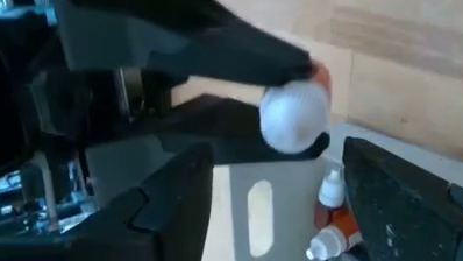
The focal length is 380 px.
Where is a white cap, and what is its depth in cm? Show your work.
Location: (296, 103)
Edge pixels: (294, 82), (294, 153)
Apparent size = 153 - 82 = 71 px
True size ≈ 1.7 cm
Depth = focal length * true size / apparent size = 380 * 1.7 / 71 = 9.1 cm
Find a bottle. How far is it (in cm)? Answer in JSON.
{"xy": [332, 205], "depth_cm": 24.6}
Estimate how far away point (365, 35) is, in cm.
22.6
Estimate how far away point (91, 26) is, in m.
0.111
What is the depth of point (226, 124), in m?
0.119
